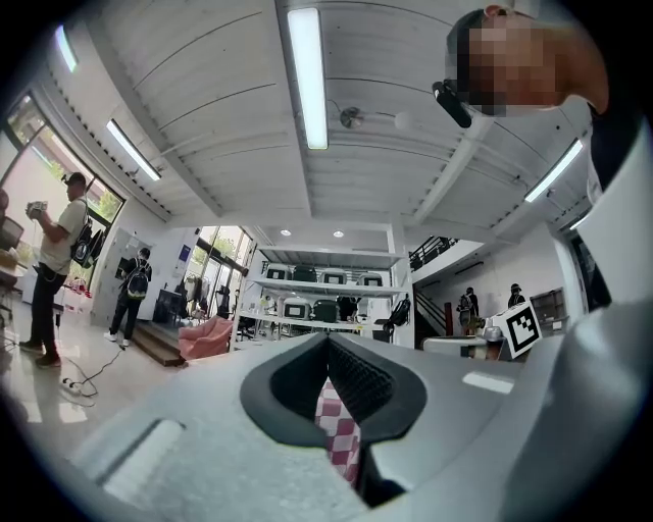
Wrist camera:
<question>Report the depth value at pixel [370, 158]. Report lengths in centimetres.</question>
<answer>170.8</answer>
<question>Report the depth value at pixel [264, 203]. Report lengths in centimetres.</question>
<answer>269.1</answer>
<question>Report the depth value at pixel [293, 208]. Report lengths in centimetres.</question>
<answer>279.2</answer>
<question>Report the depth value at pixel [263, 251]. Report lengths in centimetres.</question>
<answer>202.3</answer>
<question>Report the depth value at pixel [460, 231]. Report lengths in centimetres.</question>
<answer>252.5</answer>
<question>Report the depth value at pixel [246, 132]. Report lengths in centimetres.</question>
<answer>142.9</answer>
